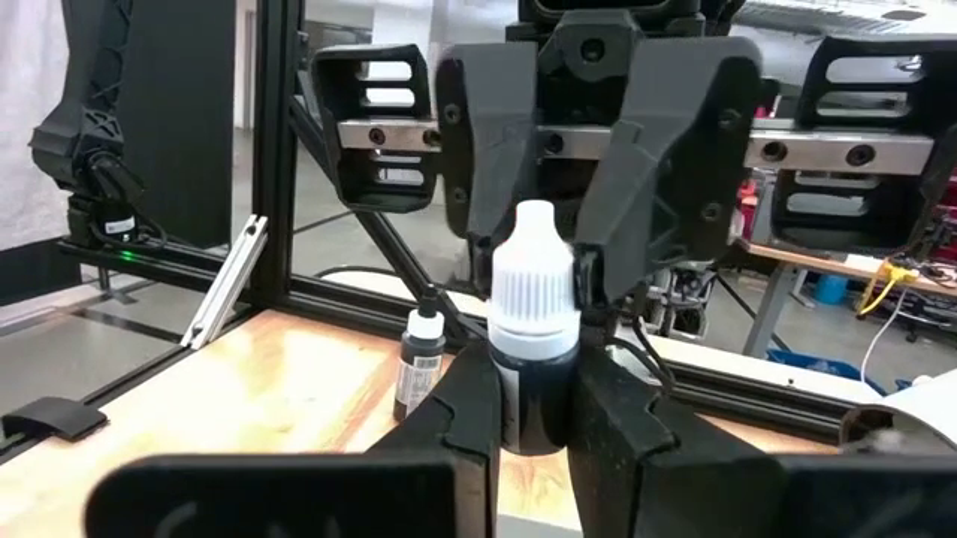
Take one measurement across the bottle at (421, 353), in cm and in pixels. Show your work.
True size ~ 3.2 cm
Endpoints: (401, 351), (441, 356)
Size in pixels = sqrt((441 - 401)**2 + (356 - 351)**2) = 40 px
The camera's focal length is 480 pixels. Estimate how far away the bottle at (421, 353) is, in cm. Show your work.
Distance = focal length * true size / size in pixels = 480 * 3.2 / 40 = 38.4 cm
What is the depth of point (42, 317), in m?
1.895
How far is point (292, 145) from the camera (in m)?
0.508
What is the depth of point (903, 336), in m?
3.242
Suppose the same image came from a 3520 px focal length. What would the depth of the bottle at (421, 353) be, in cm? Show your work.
Distance = focal length * true size / size in pixels = 3520 * 3.2 / 40 = 281.6 cm
